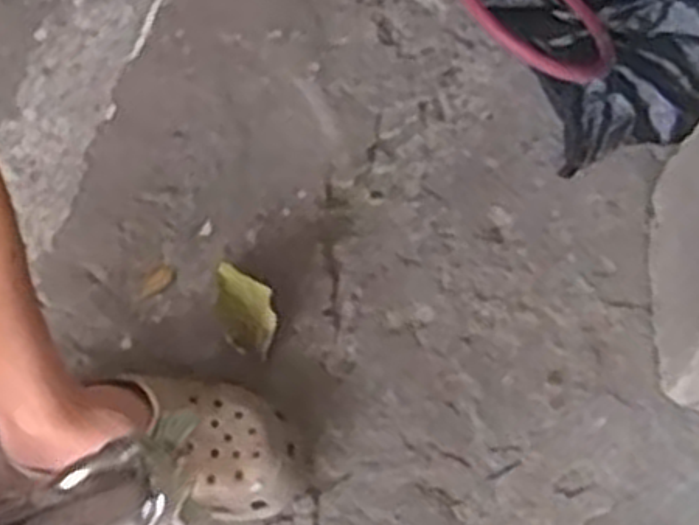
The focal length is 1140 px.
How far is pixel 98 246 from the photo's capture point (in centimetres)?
109.6

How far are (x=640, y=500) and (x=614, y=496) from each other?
2.2cm

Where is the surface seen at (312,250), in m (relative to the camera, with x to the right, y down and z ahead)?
(-0.034, -0.011, 1.077)

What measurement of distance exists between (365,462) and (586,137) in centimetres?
36.1

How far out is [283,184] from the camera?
1.113 meters

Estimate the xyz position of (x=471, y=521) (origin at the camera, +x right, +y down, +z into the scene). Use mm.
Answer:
(101, 214, 949)

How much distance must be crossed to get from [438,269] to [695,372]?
258 millimetres

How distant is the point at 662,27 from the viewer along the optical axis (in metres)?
1.043

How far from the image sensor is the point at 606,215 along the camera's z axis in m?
1.056

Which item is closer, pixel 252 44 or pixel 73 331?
pixel 73 331

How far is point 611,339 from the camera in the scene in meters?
1.005

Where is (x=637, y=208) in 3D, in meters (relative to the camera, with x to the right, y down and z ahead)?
(0.267, -0.050, 1.052)

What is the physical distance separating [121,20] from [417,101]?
331 millimetres

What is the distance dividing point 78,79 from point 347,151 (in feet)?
0.974

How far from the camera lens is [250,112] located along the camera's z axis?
1155 mm

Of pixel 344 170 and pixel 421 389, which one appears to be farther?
pixel 344 170

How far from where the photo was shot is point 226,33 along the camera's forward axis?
3.936ft

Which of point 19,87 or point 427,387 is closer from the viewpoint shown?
point 427,387

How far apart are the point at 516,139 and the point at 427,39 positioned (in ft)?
0.478

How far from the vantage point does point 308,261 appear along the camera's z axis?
106.6 cm

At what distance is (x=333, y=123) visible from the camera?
113.3cm
